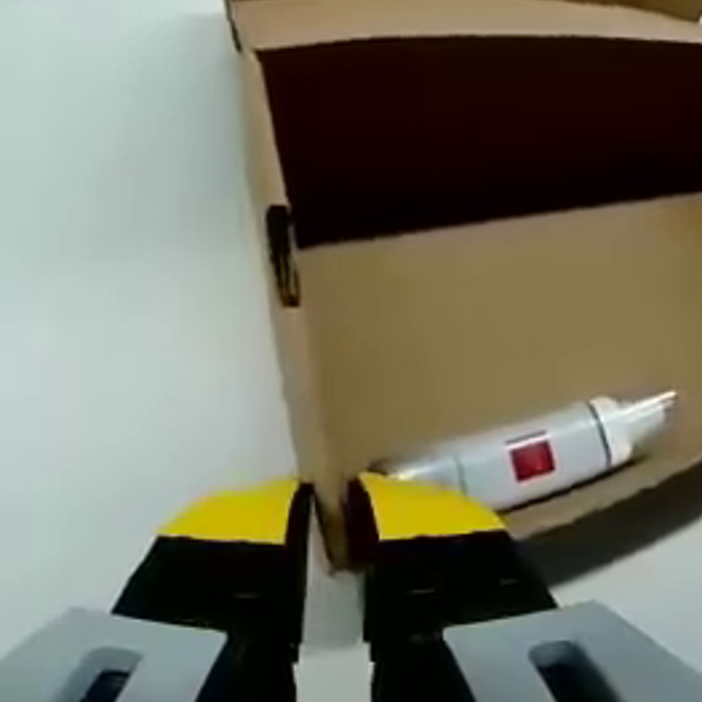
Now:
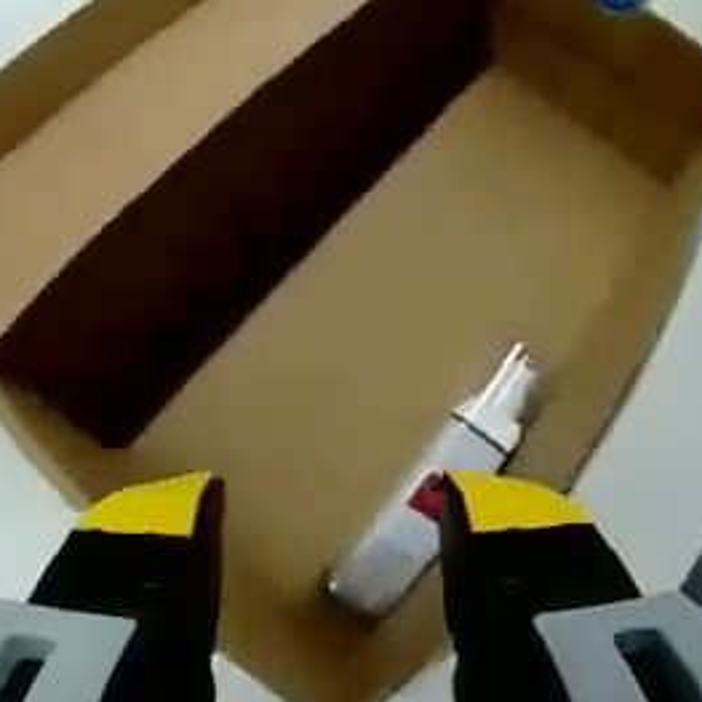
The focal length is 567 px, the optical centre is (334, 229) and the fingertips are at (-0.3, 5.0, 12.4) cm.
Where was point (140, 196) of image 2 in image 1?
[438, 36]
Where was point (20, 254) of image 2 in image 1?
[331, 27]
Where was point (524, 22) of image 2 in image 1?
out of view
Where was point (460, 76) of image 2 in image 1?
out of view
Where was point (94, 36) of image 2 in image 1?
out of view
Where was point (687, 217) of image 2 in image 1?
out of view
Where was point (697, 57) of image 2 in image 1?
out of view
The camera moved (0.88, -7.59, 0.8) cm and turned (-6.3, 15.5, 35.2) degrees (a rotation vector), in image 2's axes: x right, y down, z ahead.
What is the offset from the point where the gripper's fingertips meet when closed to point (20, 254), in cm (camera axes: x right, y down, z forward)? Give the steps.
In image 1: (331, 27)
Lens distortion: large, but it mostly cancels out here
With the camera's turn undone = (331, 27) rotated by (6.3, -15.5, -35.2) degrees = (27, 33)
Shift in y = 33 - 254 = -221 px
Pixels from centre = 33 - 229 = -196 px
Depth = (focal length * move down - pixels from centre * move ahead) / shift = (567 * (-7.59) - (-196) * 0.8) / (-221) = (-4303.53 - (-156.8)) / (-221) = -4146.73 / (-221) = 18.8 cm
Right of the camera: about -11.8 cm
Down from the camera: about 0.9 cm
From the fingertips = (right, down, depth) - fingertips = (-11.8, 0.9, 18.8) - (-0.3, 5.0, 12.4) = (-11.5, -4.1, 6.4) cm
Would closing now pinch that exact spot? no
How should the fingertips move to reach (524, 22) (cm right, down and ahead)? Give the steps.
In image 1: out of view, so can't triangulate
Estimated depth: about 27.2 cm
Right of the camera: about 10.0 cm
Down from the camera: about -10.9 cm
From the fingertips = (right, down, depth) - fingertips = (10.0, -10.9, 27.2) - (-0.3, 5.0, 12.4) = (10.3, -15.9, 14.8) cm
Would closing now pinch that exact spot? no
